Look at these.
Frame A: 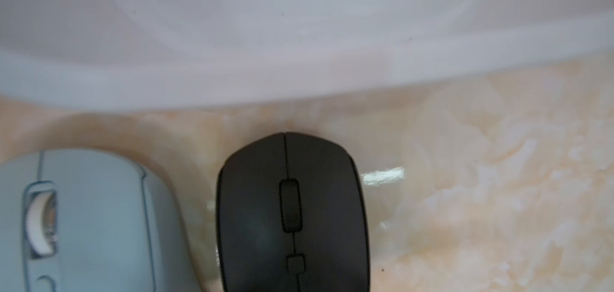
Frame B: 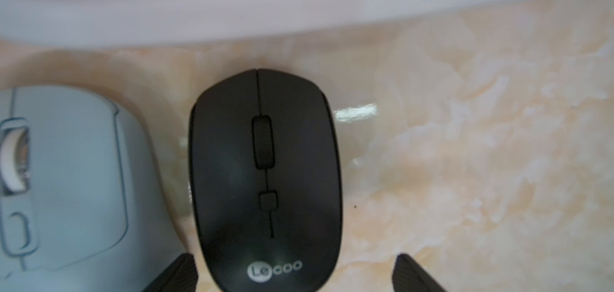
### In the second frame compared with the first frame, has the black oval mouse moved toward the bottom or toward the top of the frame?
toward the top

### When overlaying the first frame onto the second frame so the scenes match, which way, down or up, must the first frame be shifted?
up

